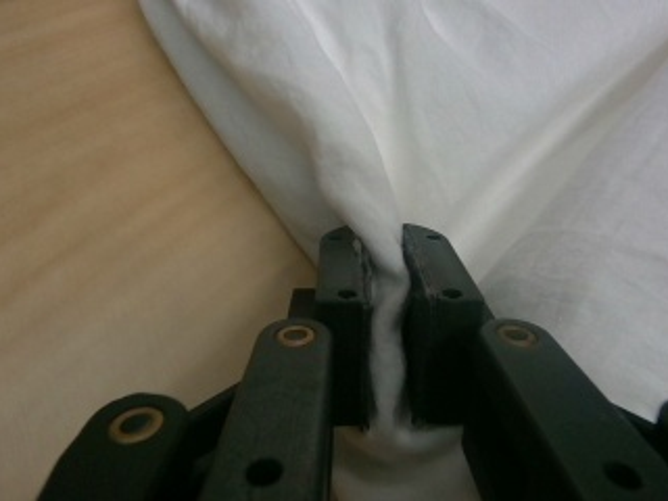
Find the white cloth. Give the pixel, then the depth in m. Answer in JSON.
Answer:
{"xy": [479, 126], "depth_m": 0.141}

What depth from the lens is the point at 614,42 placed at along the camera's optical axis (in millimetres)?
174

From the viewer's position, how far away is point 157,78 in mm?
140

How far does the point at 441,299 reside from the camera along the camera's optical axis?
7.6 centimetres

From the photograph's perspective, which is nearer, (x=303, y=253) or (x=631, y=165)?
(x=303, y=253)

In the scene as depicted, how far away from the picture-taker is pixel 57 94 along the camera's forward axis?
0.137 metres

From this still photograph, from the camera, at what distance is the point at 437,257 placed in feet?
0.294

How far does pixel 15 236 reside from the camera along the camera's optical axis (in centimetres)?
11.6

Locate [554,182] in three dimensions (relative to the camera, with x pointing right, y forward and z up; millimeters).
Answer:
(68, 138, 21)

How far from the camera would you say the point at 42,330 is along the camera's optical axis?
0.354 feet

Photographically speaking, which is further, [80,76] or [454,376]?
[80,76]

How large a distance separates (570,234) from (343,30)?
0.096 m

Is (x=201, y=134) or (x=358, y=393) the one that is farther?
(x=201, y=134)

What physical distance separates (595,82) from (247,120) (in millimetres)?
130

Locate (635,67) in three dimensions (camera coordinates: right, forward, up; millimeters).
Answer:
(116, 172, 70)

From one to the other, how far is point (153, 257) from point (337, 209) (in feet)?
0.166

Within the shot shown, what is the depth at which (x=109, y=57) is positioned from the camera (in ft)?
0.477

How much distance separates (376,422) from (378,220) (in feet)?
0.139
